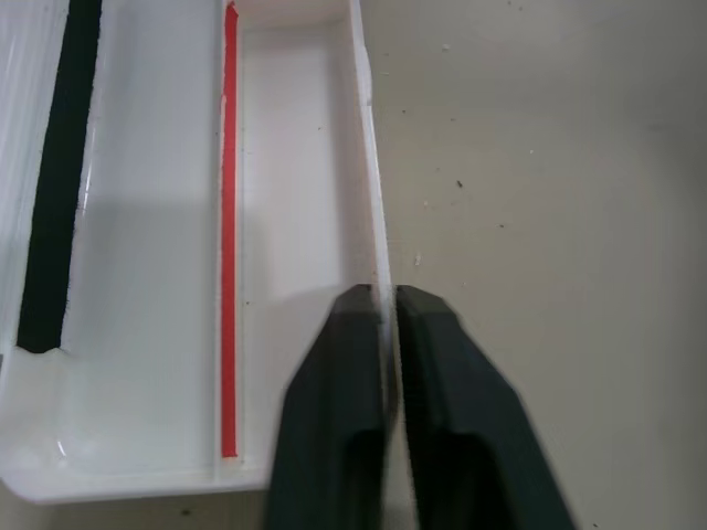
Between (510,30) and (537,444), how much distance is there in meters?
0.130

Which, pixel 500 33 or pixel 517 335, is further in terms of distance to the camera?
pixel 500 33

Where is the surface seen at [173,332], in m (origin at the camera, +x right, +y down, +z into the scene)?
(-0.047, 0.017, 0.114)

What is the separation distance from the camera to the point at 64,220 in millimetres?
118

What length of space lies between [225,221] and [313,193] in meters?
0.026

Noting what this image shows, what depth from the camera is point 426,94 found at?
5.13 inches

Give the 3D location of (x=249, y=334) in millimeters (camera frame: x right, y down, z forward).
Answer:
(-27, 17, 113)

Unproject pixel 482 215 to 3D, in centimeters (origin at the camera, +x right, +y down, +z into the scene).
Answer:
(3.6, -1.4, 11.9)

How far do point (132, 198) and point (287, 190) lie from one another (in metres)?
0.044

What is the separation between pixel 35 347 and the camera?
0.358 ft

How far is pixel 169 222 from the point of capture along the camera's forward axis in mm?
123

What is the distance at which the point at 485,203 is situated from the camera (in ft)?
0.395

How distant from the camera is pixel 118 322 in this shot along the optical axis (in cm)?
11.5

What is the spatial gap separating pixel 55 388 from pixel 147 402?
0.023 meters

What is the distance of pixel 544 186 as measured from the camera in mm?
121

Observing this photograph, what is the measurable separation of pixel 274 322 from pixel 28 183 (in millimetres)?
77

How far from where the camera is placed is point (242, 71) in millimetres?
137

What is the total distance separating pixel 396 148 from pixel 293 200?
0.107ft

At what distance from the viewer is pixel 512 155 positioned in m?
0.125
